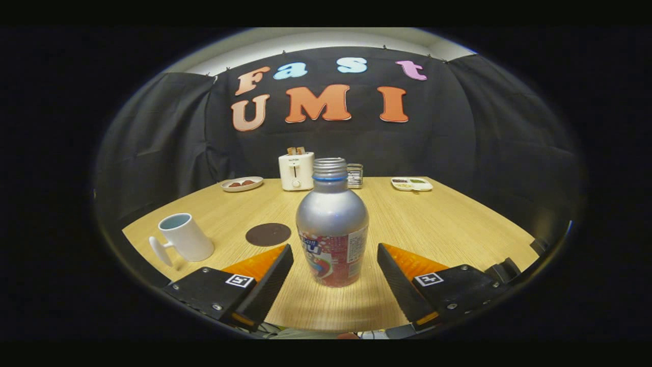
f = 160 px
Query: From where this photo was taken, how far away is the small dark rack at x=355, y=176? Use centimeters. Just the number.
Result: 65.9
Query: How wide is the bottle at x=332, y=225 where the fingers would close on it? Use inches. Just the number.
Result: 2.7
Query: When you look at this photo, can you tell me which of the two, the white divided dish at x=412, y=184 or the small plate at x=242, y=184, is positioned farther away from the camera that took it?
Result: small plate
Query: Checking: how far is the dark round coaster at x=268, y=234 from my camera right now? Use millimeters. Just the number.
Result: 342
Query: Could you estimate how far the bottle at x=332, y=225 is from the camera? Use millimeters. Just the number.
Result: 139
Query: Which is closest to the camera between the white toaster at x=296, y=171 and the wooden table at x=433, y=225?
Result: wooden table
